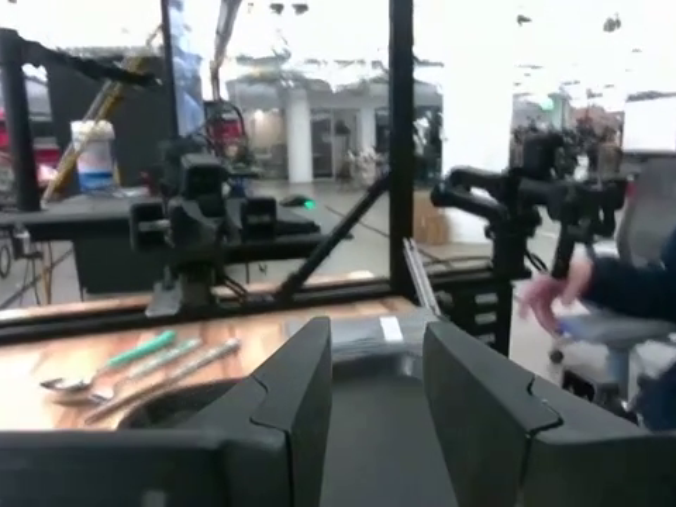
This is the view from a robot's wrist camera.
Input: checking depth order, the spot at pixel x=503, y=473 or the spot at pixel x=492, y=127 nearer the camera?
Output: The spot at pixel x=503, y=473, by the look of it.
Input: Quick one: depth of the spot at pixel x=404, y=223?
Output: Maybe 959 millimeters.
Input: What's farther from the viewpoint: the spot at pixel x=507, y=345 or the spot at pixel x=318, y=392?
Output: That would be the spot at pixel x=507, y=345.
Input: How far would I have to move to get from the spot at pixel x=404, y=223 to the spot at pixel x=503, y=473 in a straight line?
Output: They're about 906 millimeters apart.
Input: How far back from the lens is the spot at pixel x=35, y=389?
Output: It's 663 millimeters away.
